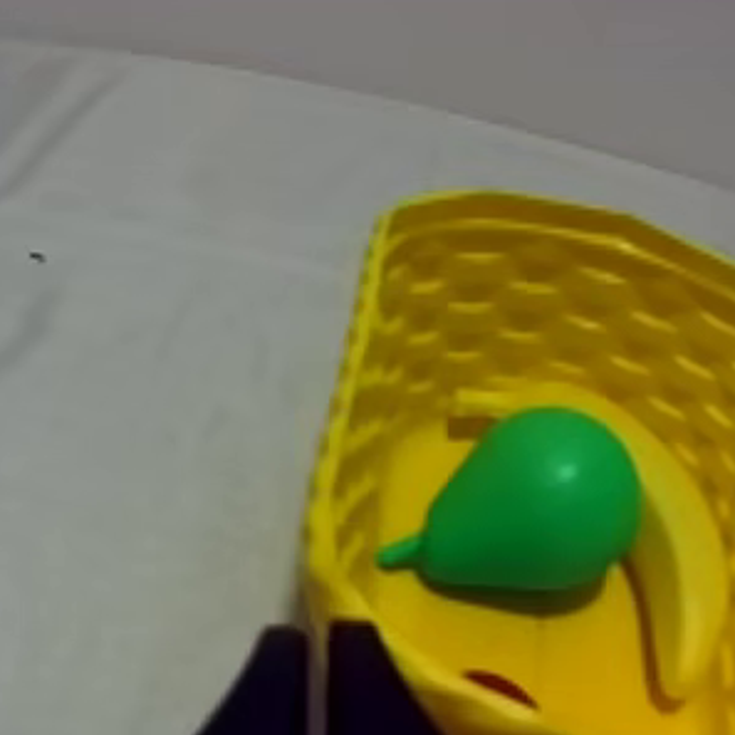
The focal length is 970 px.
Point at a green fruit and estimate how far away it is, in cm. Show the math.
Position in the image: (533, 515)
Edge pixels: (470, 588), (611, 431)
Size in pixels = √((611 − 470)² + (588 − 431)²) = 211 px
Actual size ≈ 7.3 cm
Distance = focal length × actual size / size in pixels = 970 × 7.3 / 211 = 33.6 cm
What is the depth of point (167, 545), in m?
0.339
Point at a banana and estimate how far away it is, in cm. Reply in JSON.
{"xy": [679, 563], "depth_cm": 32.9}
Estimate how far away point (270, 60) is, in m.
0.635
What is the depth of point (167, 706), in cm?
29.3
